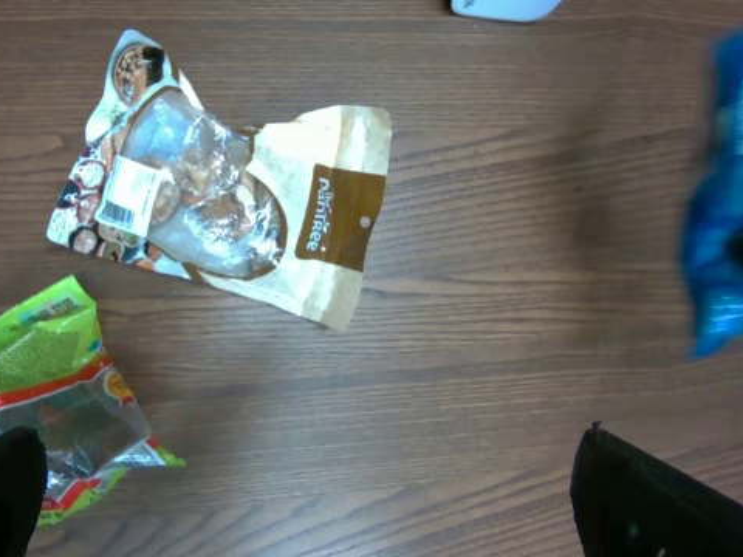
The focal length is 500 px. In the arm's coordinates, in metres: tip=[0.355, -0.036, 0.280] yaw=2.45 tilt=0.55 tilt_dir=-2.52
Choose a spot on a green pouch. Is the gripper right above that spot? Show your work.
Green pouch: pixel (22, 379)
Where the gripper would land: (241, 351)
Error right in the picture ~ -0.135 m
Error up in the picture ~ -0.014 m
Picture right, in the arm's axes = (cos(yaw), sin(yaw)) = (cos(2.45), sin(2.45)) = (-0.770, 0.638)
Picture up, in the arm's axes = (-sin(yaw), cos(yaw)) = (-0.638, -0.770)
Move = error right * picture right + error up * picture up = -0.135 * (-0.770, 0.638) + (-0.014) * (-0.638, -0.770) = (0.113, -0.075) m
New position = tip + move = (0.355, -0.036) + (0.113, -0.075) = (0.468, -0.111) m
Distance to move = sqrt(0.113**2 + (-0.075)**2) = 0.136 m
Lined up (within 0.02 m)? 0.136 >= 0.02, so no
